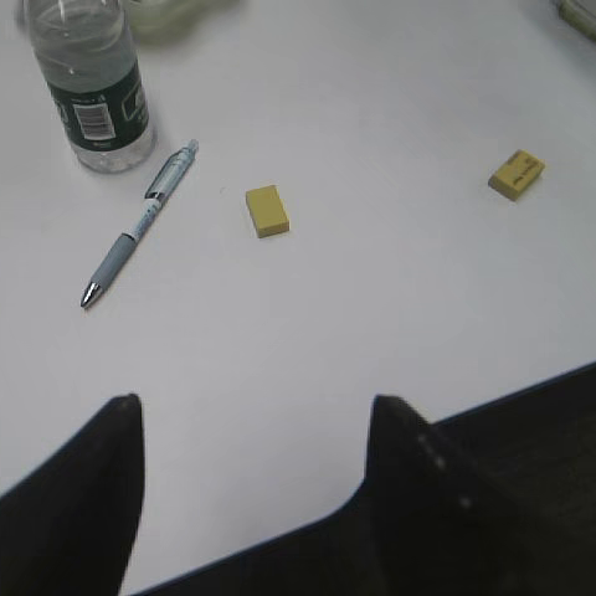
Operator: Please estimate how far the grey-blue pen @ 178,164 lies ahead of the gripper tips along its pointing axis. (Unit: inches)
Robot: 13.1
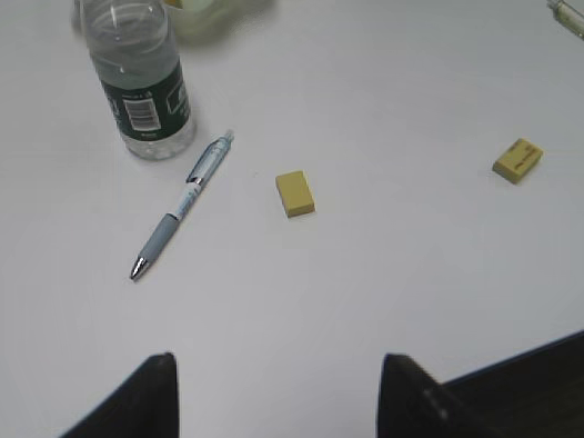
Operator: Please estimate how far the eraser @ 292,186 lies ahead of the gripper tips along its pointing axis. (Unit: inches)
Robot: 11.6
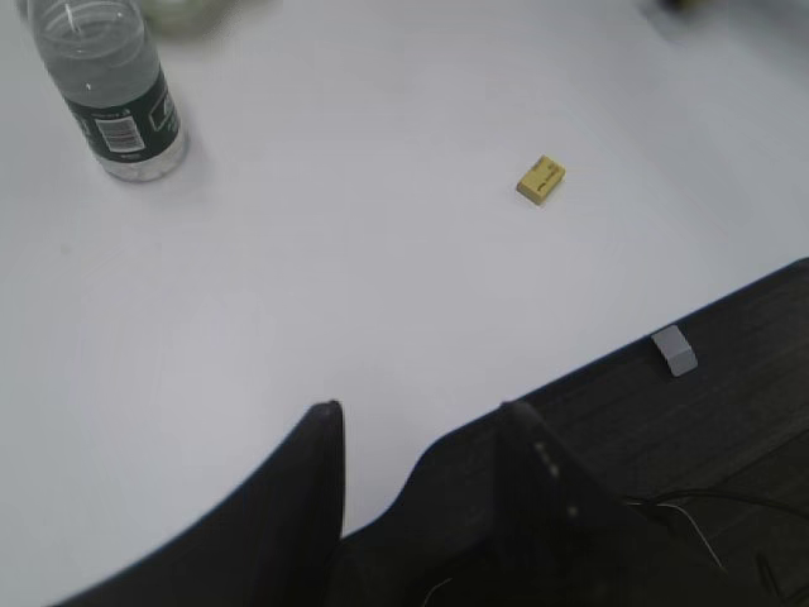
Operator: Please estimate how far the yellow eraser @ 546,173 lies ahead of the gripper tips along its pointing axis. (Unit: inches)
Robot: 13.6
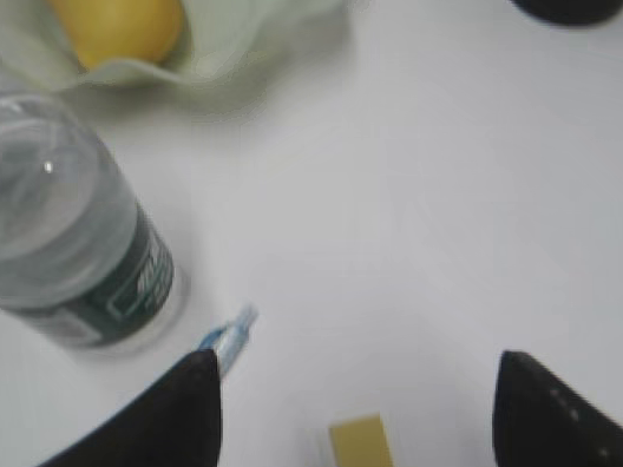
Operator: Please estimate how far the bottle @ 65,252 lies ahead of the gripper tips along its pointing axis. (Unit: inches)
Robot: 2.1
